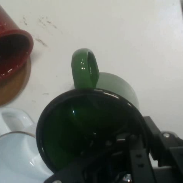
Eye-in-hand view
the spot at (20, 136) distance from viewpoint	38.8 cm.
depth to the white mug located at (7, 160)	36.3 cm.
camera depth of the spot at (142, 37)	35.4 cm.
estimated depth of the spot at (16, 164)	37.9 cm.
the spot at (88, 32) distance from lens	37.3 cm.
